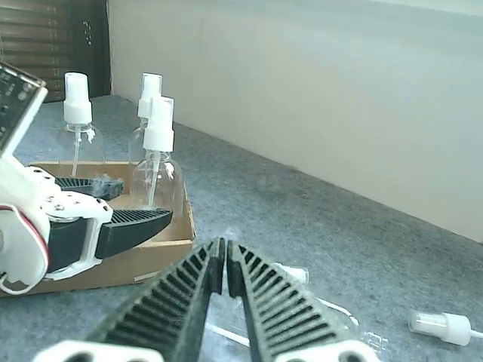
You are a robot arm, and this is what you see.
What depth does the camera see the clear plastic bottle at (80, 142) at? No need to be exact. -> Approx. 32 cm
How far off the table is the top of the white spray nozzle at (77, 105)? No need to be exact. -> Approx. 14 cm
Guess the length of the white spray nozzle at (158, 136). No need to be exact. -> Approx. 4 cm
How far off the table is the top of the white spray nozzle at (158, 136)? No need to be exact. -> Approx. 14 cm
